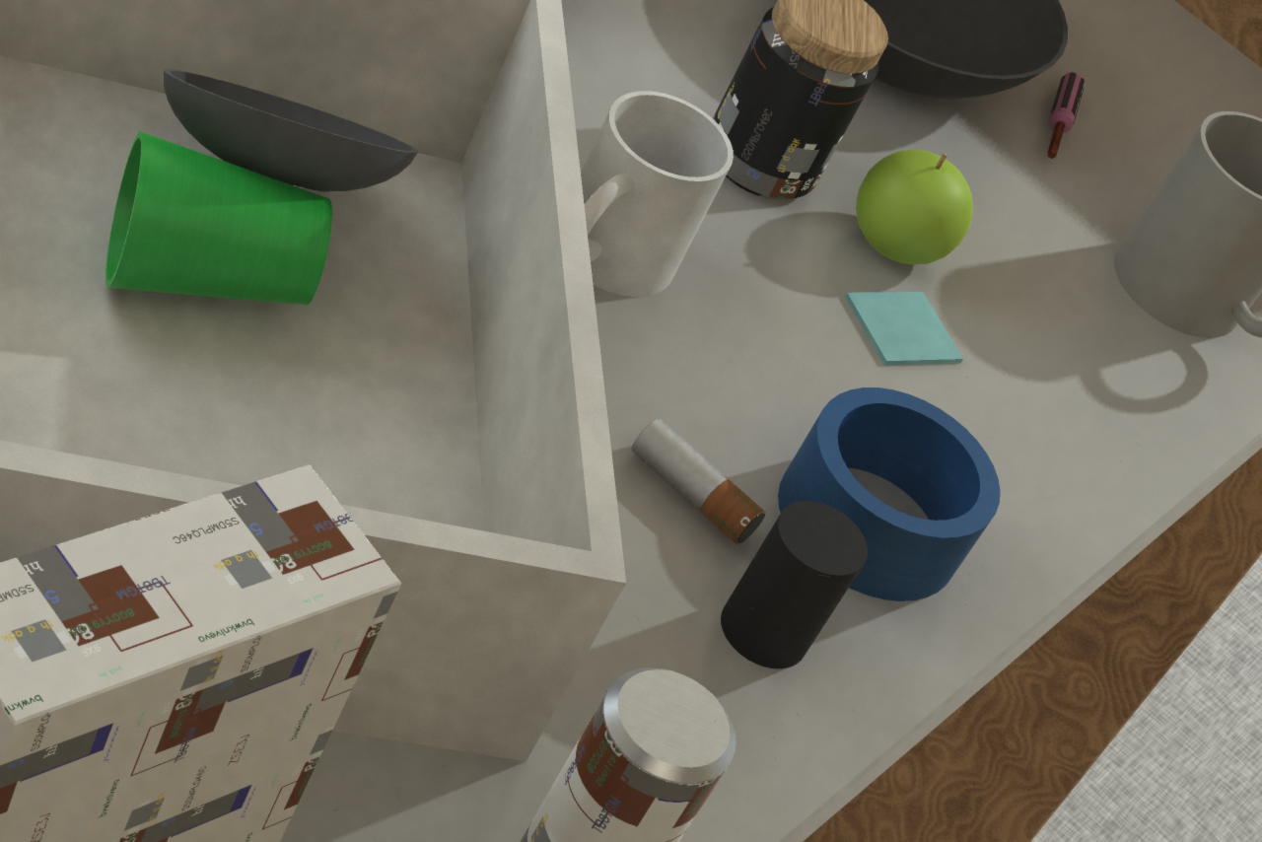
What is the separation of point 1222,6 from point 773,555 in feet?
2.528

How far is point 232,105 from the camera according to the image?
117.2 centimetres

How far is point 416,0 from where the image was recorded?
1285 millimetres

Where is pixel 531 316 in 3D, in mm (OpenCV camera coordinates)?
(-45, -47, 1176)

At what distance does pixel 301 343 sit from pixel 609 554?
0.849 ft

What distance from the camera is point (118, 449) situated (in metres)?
1.134

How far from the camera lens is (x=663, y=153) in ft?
4.445

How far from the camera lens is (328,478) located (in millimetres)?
1168

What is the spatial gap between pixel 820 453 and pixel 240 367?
0.277m

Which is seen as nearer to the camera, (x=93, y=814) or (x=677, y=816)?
(x=93, y=814)

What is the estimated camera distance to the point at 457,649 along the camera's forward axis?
41.05 inches

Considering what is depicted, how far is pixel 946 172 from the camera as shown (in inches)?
55.91

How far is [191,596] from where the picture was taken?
31.97 inches

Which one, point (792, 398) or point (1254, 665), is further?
point (1254, 665)

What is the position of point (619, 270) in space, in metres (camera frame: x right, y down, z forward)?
(-0.006, -0.077, 1.328)

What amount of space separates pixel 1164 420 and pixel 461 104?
1.411ft

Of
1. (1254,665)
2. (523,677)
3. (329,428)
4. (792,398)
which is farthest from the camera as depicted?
(1254,665)

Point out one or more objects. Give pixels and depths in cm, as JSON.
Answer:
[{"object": "cylinder", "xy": [793, 584], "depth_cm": 115.5}]
